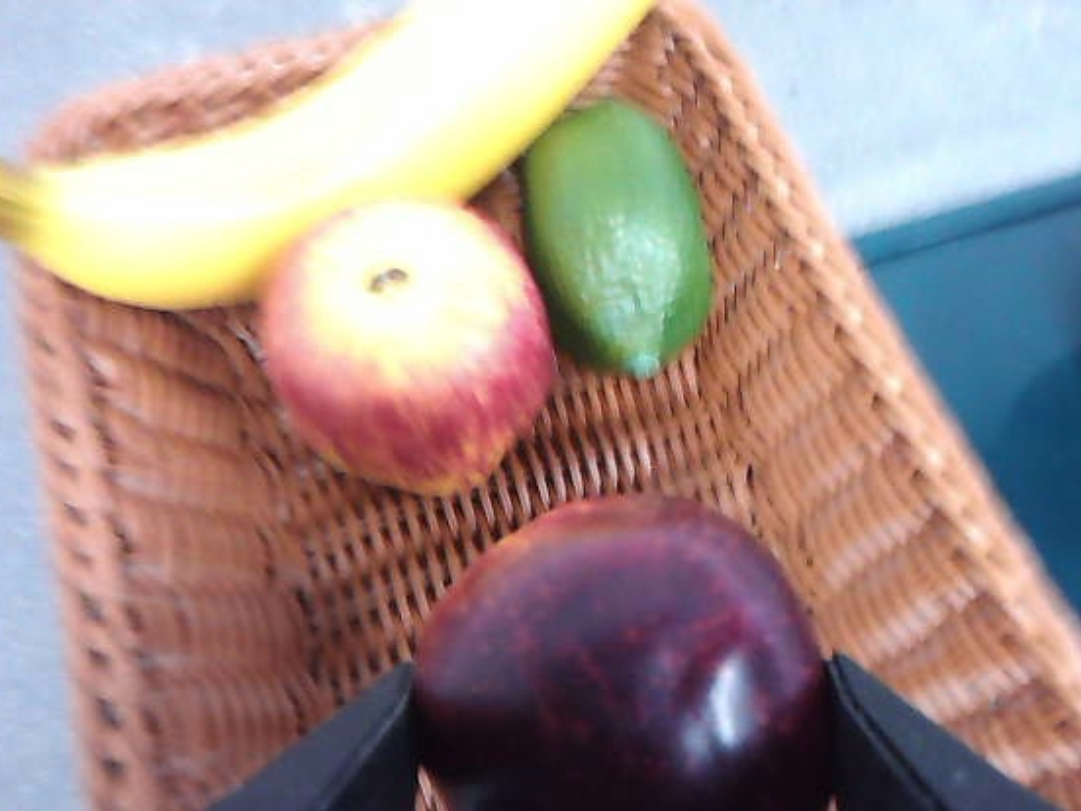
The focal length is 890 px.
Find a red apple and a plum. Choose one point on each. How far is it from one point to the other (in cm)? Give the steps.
Red apple: at (410, 361), depth ≈ 20.1 cm
Plum: at (623, 723), depth ≈ 9.3 cm
Difference across the image ≈ 7.1 cm
Depth difference = 20.1 − 9.3 = 10.8 cm
Straight-line distance = √(difference across the image² + depth difference²) = √(7.1² + 10.8²) = 12.9 cm
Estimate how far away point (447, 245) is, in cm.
21.0
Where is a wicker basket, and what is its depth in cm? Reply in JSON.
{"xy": [245, 582], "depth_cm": 22.8}
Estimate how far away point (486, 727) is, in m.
0.098
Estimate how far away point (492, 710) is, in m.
0.098
